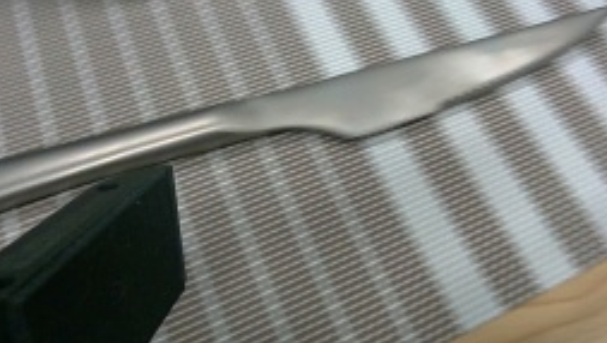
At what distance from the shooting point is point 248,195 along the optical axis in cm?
13.8

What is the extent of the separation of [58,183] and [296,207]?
0.06 m

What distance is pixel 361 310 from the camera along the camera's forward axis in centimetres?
12.2

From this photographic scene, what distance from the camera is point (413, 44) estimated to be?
0.522 feet

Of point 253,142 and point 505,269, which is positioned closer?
point 505,269

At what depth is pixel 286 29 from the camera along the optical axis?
16.4 centimetres

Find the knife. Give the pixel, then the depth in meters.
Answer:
(272,118), 0.143 meters

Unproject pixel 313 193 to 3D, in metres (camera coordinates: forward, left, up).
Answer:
(0.137, -0.003, -0.006)

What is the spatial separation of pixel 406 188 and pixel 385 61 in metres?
0.04

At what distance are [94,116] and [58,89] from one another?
1.5cm

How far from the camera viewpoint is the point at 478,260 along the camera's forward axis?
125mm

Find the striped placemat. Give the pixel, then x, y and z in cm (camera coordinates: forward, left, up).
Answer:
(380, 243), at (12.9, -1.9, -1.8)

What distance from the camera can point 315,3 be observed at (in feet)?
0.55

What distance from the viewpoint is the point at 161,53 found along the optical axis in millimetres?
162

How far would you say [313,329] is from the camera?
121 millimetres

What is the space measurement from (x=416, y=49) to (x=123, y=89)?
86 mm

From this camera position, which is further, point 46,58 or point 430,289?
point 46,58

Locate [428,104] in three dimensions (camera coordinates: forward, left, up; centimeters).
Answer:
(14.4, -3.5, 1.9)

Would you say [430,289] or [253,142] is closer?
[430,289]
